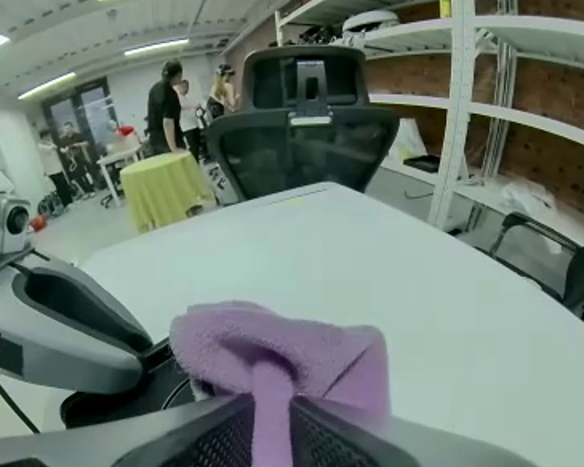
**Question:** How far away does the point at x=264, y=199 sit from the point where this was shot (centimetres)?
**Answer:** approximately 56.5 cm

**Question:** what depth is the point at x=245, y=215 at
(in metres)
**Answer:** approximately 0.495 m

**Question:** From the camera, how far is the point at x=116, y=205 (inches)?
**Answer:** approximately 124.0 in

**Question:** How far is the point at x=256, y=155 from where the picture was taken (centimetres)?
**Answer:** approximately 65.7 cm

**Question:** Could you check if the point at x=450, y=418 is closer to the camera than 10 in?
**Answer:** yes

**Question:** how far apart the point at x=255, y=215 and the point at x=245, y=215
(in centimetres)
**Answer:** approximately 2.1 cm

